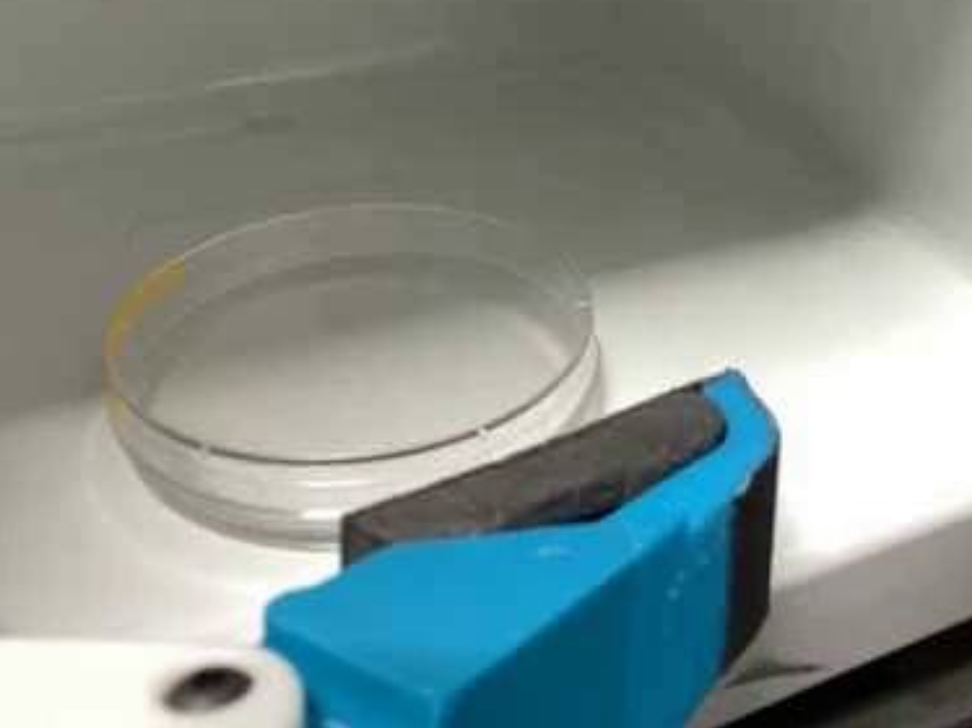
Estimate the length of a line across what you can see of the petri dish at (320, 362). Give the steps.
Physical size ≈ 10.1 cm
Edge pixels: (134, 459), (551, 253)
Size in the image = √((551 - 134)² + (459 - 253)²) = 465 px
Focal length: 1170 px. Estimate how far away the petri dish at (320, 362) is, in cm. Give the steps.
Distance = focal length × physical size / size in the image = 1170 × 10.1 / 465 = 25.4 cm
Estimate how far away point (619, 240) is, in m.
0.322
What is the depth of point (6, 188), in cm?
34.9
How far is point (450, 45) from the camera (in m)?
0.437
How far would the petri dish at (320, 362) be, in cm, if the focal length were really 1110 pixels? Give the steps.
Distance = focal length × physical size / size in the image = 1110 × 10.1 / 465 = 24.1 cm
